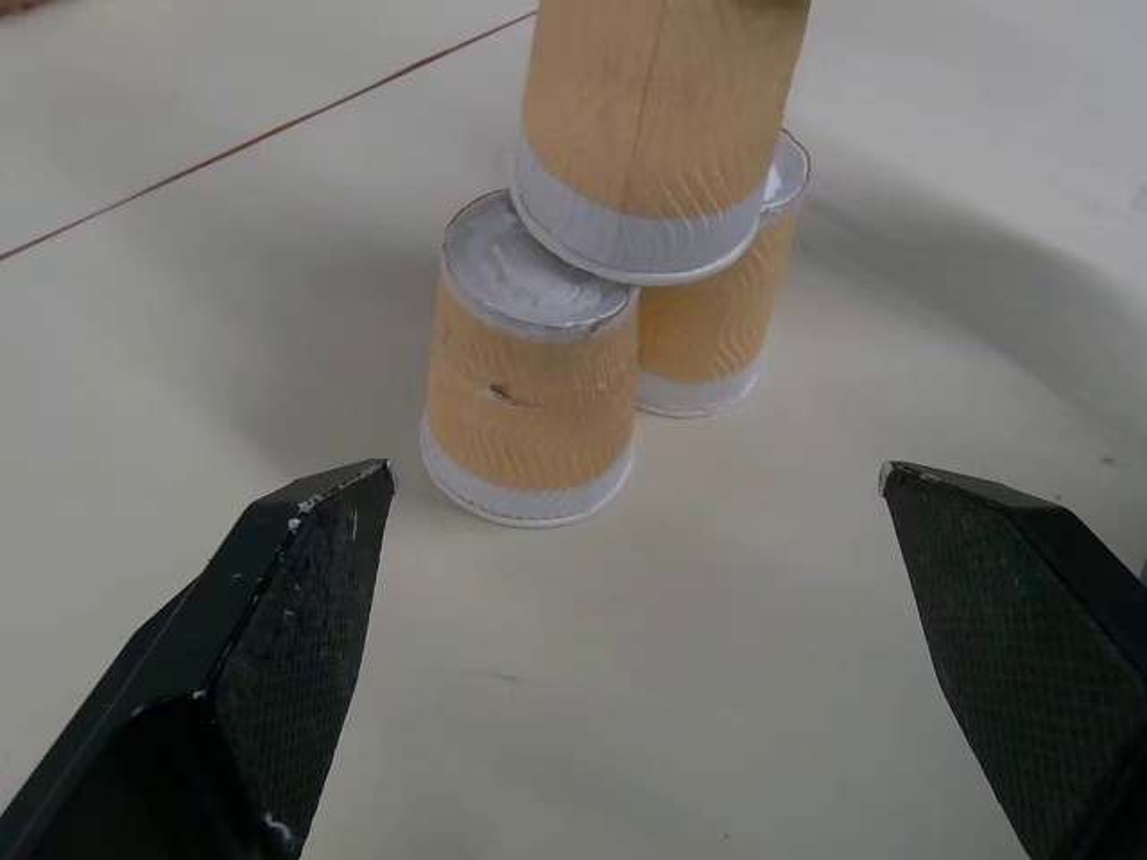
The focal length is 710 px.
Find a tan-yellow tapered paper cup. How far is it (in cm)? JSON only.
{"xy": [655, 97], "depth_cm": 15.0}
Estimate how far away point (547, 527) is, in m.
0.236
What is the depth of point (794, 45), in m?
0.157
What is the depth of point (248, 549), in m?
0.068
